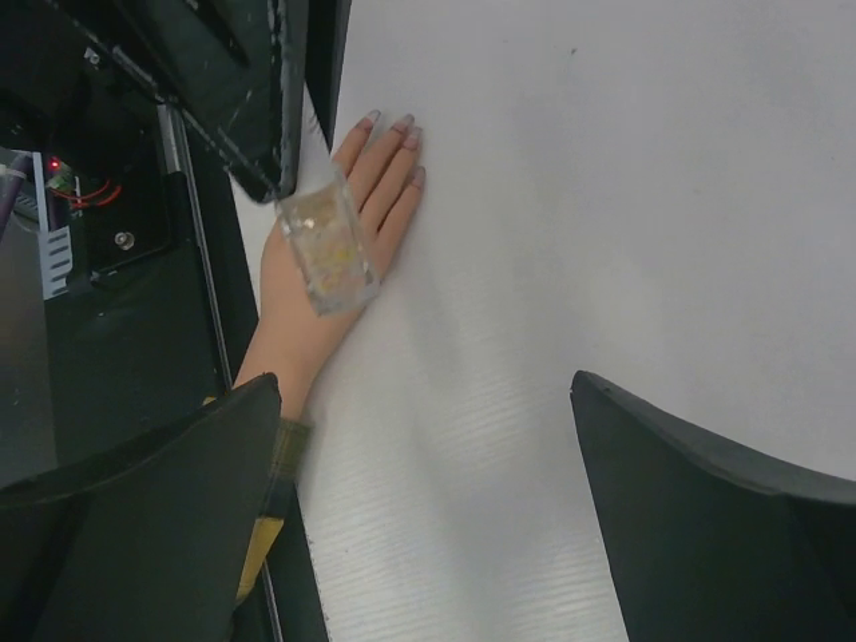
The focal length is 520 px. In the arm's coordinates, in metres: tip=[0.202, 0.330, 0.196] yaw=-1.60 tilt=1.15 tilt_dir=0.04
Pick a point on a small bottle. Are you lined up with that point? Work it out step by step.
Small bottle: pixel (318, 220)
Spot straight below the gripper: (475, 429)
Gap right in the picture ~ -0.023 m
Gap up in the picture ~ 0.042 m
Picture right, in the arm's axes = (cos(yaw), sin(yaw)) = (cos(-1.60), sin(-1.60)) = (-0.029, -1.000)
Picture up, in the arm's axes = (-sin(yaw), cos(yaw)) = (1.000, -0.029)
Move = gap right * picture right + gap up * picture up = -0.023 * (-0.029, -1.000) + 0.042 * (1.000, -0.029) = (0.043, 0.022) m
New position = tip + move = (0.202, 0.330) + (0.043, 0.022) = (0.245, 0.352) m
Length of the move = sqrt(0.043**2 + 0.022**2) = 0.048 m
Lined up (within 0.02 m)? 0.048 >= 0.02, so no
